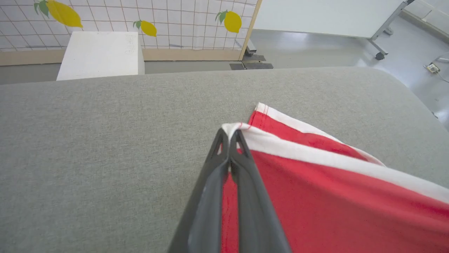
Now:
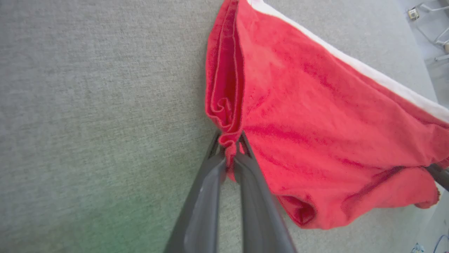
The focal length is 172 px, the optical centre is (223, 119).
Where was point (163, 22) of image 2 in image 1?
[201, 138]
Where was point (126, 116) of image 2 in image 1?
[183, 200]
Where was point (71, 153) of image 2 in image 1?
[155, 225]
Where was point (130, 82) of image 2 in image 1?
[185, 178]
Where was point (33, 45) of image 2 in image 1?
[136, 163]
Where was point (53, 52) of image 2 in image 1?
[146, 166]
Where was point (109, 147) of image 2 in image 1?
[175, 221]
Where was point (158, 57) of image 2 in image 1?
[200, 160]
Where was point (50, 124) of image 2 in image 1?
[144, 208]
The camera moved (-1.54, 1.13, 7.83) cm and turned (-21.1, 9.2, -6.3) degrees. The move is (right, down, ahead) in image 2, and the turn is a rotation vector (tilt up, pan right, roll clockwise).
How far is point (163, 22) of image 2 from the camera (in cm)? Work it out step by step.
Same point in image 1: (201, 138)
Lens distortion: small
Corrected for the turn = (201, 138) rotated by (21.1, -9.2, 6.3) degrees = (172, 69)
Shift in y = 69 - 22 = 47 px
Pixels from centre = 69 - 119 = -50 px
Depth = (focal length * move down - pixels from centre * move ahead) / shift = (172 * 1.13 - (-50) * 7.83) / 47 = (194.36 - (-391.5)) / 47 = 585.86 / 47 = 12.5 cm
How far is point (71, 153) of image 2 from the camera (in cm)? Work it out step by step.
Same point in image 1: (155, 225)
Lens distortion: too large to triangulate
Depth ~ 8.8 cm
